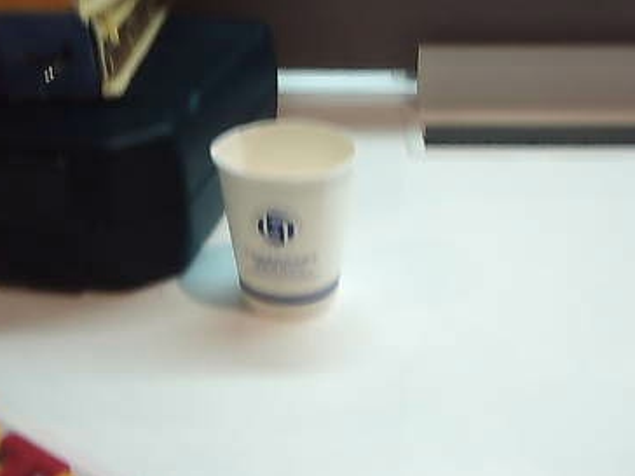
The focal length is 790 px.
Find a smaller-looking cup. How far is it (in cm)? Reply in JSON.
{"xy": [285, 213], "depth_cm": 37.5}
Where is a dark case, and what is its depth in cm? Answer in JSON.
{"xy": [13, 176], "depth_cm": 40.5}
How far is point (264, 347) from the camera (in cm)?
39.1
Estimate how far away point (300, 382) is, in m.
0.368
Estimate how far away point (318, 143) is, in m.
0.416
